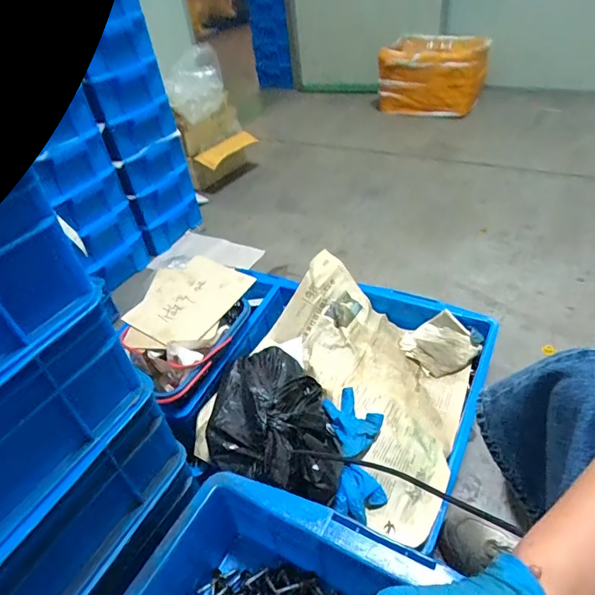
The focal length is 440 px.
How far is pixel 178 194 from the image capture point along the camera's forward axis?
137.3cm

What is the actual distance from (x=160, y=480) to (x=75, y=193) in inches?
34.45

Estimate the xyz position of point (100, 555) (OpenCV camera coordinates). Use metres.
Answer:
(-0.180, 0.235, 0.404)

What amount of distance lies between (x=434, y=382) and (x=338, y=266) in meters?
0.303

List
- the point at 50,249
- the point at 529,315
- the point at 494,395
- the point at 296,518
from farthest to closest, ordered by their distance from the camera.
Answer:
the point at 529,315 → the point at 494,395 → the point at 296,518 → the point at 50,249

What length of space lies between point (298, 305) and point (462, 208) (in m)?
0.832

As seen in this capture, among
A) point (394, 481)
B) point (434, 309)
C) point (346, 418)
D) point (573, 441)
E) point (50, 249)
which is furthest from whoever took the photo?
point (434, 309)

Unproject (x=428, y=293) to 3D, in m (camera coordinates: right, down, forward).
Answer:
(0.346, -0.010, 1.168)

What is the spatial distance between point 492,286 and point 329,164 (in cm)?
72.7

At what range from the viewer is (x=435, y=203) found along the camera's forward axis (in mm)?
1418

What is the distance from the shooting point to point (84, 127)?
1045mm

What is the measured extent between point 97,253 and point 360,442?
91.4cm

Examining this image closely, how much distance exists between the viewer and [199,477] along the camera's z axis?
68.9cm

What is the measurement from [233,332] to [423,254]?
67.1 cm

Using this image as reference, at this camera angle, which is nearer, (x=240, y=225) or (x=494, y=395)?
(x=494, y=395)

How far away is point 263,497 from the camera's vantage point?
1.403 feet

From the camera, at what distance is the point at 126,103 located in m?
1.122

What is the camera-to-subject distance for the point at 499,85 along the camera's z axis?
78.10 inches

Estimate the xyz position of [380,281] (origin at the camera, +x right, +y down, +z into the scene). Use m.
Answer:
(0.234, -0.044, 1.248)

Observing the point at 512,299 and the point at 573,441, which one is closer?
the point at 573,441

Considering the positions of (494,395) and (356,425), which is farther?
(356,425)

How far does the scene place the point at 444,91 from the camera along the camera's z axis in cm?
168.1

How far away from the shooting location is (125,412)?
389 millimetres
